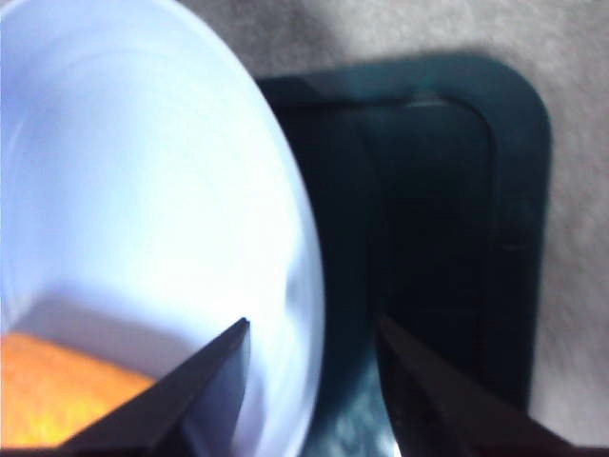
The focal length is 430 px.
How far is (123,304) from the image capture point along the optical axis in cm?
17.7

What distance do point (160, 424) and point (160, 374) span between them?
0.11 m

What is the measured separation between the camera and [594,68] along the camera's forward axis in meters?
0.10

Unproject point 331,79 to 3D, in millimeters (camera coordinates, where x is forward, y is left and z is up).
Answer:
(127, -6, 44)

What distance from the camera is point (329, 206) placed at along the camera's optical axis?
0.13m

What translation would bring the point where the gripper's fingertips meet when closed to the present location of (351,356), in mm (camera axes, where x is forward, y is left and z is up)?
(8, -11, -10)

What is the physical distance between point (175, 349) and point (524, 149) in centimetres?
13.6

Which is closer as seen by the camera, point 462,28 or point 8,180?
point 462,28

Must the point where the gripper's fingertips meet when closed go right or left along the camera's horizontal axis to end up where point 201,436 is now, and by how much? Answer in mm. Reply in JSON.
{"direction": "left", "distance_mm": 22}

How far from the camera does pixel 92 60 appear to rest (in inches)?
6.89

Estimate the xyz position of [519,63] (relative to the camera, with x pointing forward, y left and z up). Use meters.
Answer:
(0.106, -0.051, 0.040)

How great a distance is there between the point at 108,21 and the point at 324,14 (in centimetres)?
9.2

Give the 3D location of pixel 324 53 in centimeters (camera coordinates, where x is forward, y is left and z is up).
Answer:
(13.0, -0.4, 5.2)

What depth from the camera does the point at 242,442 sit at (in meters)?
0.15

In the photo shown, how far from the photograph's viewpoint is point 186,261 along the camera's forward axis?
15.9 cm

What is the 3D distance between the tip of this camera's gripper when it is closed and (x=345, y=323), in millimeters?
13

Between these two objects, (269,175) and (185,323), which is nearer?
(269,175)

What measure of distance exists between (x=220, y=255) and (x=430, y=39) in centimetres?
9.5

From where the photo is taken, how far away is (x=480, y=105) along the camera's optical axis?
0.11 m

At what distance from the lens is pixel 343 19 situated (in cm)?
12.6

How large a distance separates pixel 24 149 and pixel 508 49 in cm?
20.5

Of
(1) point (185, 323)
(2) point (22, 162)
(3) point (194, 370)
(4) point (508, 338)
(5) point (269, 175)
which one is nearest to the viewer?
(3) point (194, 370)

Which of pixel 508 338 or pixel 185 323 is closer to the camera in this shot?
pixel 508 338

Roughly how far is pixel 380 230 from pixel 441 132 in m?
0.03

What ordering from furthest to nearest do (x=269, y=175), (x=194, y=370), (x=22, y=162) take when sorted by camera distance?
(x=22, y=162) → (x=269, y=175) → (x=194, y=370)

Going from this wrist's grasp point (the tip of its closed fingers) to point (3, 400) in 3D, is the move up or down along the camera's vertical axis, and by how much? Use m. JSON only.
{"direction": "down", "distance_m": 0.034}

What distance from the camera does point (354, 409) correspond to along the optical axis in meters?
0.13
